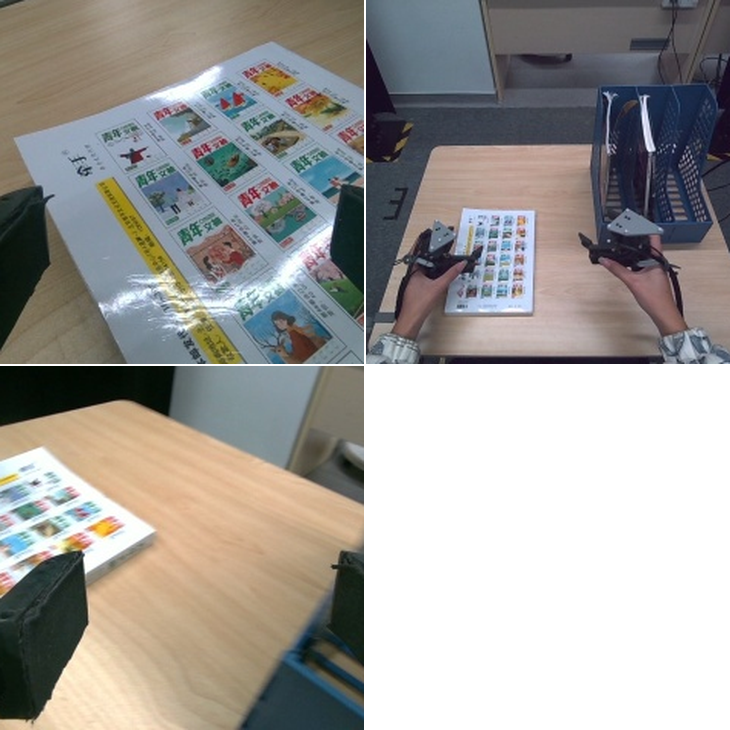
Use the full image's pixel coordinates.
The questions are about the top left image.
Of the two, the magazine at [256, 205] and the spot at pixel [85, 120], which is closest to the camera? Use a full sentence.
Answer:
Of the spot at pixel [85, 120] and the magazine at [256, 205], the one nearer the lens is the magazine at [256, 205].
What's the depth of the spot at pixel [276, 30] in this frame, in centimetres? Use a full sentence.
Answer:
In camera coordinates, the spot at pixel [276, 30] has a depth of 28.2cm.
Quick check: how far is the magazine at [256, 205] from the spot at pixel [113, 34], in centimetres? Use a full sentence.
Answer:
Going straight from the magazine at [256, 205] to the spot at pixel [113, 34] covers 22.0cm.
Determine the distance from the spot at pixel [172, 158] to the spot at pixel [40, 126]. (Unit: centimetres) Use a full sentence.
Answer:
The estimated distance from the spot at pixel [40, 126] to the spot at pixel [172, 158] is 10.4cm.
Which has the lower depth value, the spot at pixel [172, 158] or the spot at pixel [10, 227]? Use a full sentence.
Answer:
Depth-wise, of the spot at pixel [172, 158] and the spot at pixel [10, 227], the nearer is the spot at pixel [10, 227].
